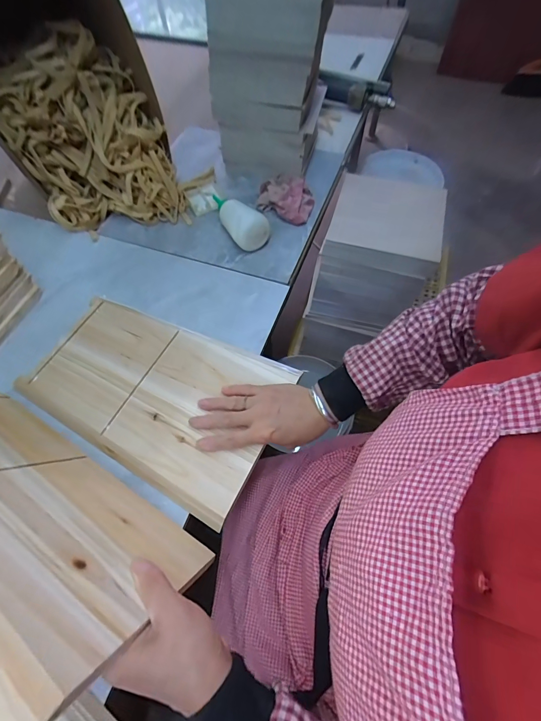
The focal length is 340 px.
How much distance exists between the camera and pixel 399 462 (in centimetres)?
24.1

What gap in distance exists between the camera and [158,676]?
0.799 feet

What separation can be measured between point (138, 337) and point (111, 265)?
7.35 inches

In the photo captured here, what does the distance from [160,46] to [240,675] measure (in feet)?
5.437

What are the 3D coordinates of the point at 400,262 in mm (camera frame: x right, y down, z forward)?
(221, -166, 577)

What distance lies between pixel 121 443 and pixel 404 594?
0.380 meters

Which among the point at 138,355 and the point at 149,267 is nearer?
the point at 138,355

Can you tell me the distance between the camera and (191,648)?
0.250 metres

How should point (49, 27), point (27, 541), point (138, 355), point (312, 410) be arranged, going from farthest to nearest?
point (49, 27)
point (138, 355)
point (312, 410)
point (27, 541)

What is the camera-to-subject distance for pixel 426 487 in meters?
0.205

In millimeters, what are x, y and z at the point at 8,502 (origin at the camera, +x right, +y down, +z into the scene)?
(-229, 124, 297)

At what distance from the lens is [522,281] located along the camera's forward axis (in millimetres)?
265

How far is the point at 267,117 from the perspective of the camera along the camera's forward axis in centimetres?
63.2

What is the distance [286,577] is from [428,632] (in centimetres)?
33.5

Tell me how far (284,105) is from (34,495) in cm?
69.5

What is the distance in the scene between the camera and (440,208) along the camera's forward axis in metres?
0.613

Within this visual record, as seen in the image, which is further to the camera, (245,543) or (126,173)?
(126,173)

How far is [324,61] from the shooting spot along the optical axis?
121.2 cm

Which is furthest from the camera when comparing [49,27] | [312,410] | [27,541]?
[49,27]

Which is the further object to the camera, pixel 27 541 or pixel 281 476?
pixel 281 476

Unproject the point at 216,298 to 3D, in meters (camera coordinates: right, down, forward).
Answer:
(-0.091, -0.104, 0.571)

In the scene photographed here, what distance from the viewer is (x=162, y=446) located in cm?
44.6

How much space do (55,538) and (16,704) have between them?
11.5 centimetres
